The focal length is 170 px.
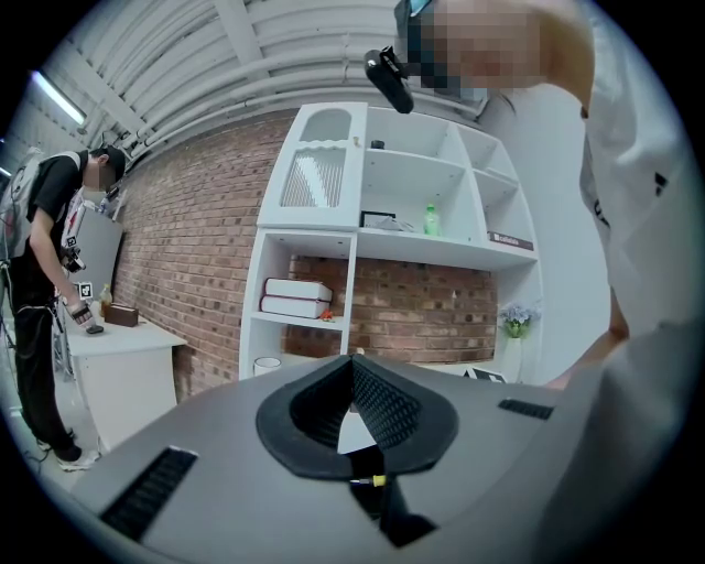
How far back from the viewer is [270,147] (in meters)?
0.904

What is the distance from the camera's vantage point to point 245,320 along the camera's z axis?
41.2 centimetres

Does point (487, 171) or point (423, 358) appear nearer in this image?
point (487, 171)

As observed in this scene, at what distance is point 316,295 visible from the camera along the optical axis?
45.7 cm

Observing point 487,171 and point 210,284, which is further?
point 210,284

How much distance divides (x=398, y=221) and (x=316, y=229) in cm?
23.0

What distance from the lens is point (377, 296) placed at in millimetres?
721

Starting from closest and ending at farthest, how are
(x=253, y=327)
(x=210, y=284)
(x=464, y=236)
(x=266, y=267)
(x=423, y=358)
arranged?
(x=253, y=327) < (x=266, y=267) < (x=464, y=236) < (x=423, y=358) < (x=210, y=284)

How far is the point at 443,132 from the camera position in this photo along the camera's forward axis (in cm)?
59.3

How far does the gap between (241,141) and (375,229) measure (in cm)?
139.0

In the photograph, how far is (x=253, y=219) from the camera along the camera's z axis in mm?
811

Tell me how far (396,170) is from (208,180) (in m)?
1.281

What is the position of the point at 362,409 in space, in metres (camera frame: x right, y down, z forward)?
(0.008, 0.085, 0.088)

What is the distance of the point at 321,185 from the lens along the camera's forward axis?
46.9cm

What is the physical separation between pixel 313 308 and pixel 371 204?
0.543 m

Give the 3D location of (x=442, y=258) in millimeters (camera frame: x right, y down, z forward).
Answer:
(352, -67, 584)

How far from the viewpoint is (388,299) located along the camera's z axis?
2.357 feet
